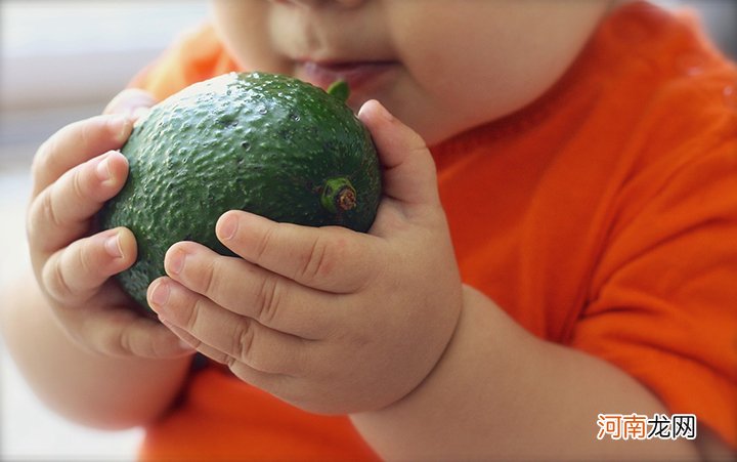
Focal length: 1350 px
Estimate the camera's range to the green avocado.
~40.0 centimetres
